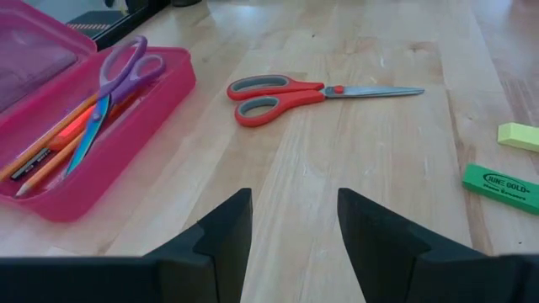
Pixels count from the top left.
If I poke the right side of the purple-handled scissors at (119, 87), as seen in the image, does it move closer to the red scissors at (274, 91)?

no

If the two vertical halves of the frame changed places, would the purple-handled scissors at (119, 87) be found to the left of the centre line?

no

If the photo were flipped upside down, which of the red scissors at (274, 91) or the green eraser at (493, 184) would end up nearer the bottom edge?

the red scissors

Is the green eraser the wrong answer to 'which is more to the right in this image, the green eraser or the red scissors at (274, 91)?'

no

By the rule that equal-sized things look smaller with distance, which of two equal-sized objects at these positions would seem smallest, the green eraser or the red scissors at (274, 91)?

the red scissors

A person stands in front of the camera, facing it. Which of their hands, right or left, is farther from the green eraser?

right

